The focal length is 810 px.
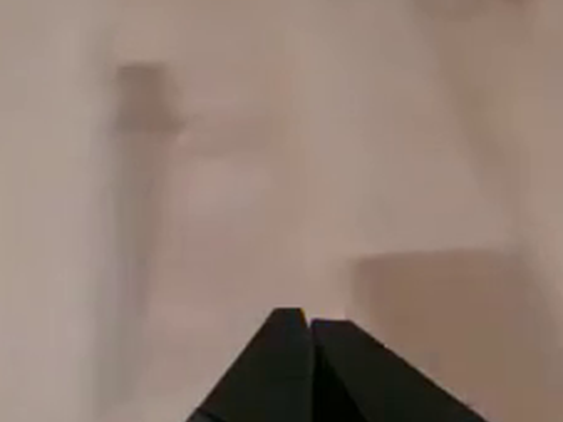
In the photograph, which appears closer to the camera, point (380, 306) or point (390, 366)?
point (390, 366)

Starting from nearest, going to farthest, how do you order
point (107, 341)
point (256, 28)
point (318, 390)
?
1. point (318, 390)
2. point (107, 341)
3. point (256, 28)

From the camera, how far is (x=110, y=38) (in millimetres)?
208

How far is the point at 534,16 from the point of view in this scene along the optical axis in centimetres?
22.9

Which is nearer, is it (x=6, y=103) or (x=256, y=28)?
(x=6, y=103)

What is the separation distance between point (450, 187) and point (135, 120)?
0.246ft

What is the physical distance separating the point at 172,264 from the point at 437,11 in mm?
113

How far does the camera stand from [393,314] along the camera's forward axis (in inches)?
6.36

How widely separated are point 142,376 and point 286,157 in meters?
0.063

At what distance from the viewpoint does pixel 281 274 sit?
0.541 feet

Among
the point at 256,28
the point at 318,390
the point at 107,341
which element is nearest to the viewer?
the point at 318,390

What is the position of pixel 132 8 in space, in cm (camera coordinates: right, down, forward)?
(-4.1, -5.5, 21.7)

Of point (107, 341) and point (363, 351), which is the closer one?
point (363, 351)

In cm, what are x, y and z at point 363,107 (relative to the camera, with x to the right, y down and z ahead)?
(2.0, -2.5, 19.9)

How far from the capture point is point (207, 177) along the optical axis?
0.591 feet

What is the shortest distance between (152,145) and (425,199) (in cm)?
6.3

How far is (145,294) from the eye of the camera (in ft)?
0.521

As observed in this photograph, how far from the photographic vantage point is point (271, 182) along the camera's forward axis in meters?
0.181

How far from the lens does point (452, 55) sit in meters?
0.215

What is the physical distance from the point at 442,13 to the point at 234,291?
4.38 inches

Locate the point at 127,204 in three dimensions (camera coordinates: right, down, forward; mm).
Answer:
(-34, -1, 173)

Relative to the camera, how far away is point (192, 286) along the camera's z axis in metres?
0.161

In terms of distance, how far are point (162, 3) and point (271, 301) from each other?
0.100 m
